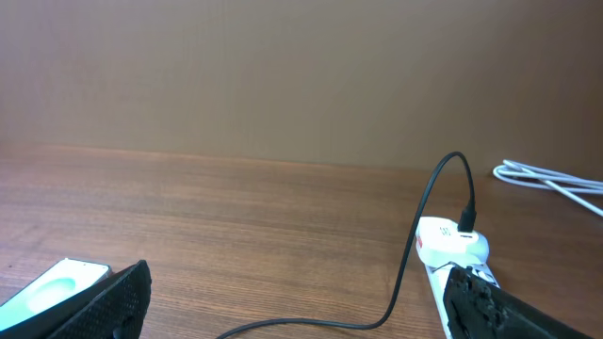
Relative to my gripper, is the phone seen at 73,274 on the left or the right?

Left!

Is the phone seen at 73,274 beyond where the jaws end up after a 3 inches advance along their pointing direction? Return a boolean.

True

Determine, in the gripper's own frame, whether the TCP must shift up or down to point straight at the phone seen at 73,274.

Down

